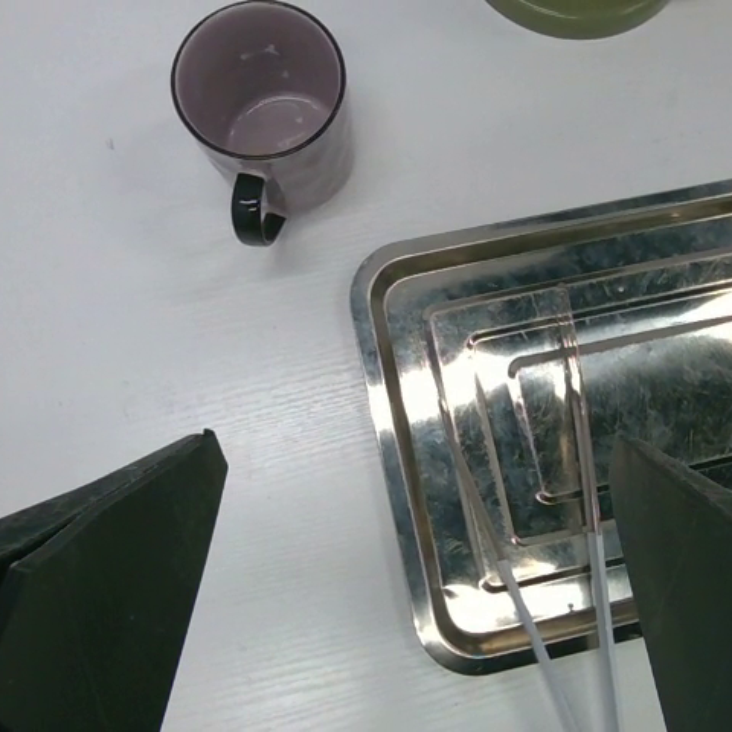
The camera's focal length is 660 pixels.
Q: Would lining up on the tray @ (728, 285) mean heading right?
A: yes
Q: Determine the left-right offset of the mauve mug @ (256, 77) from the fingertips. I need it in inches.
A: left: 4 in
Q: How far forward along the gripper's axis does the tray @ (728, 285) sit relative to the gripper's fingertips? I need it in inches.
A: 9 in
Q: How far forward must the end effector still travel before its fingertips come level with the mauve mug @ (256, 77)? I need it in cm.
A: 29 cm
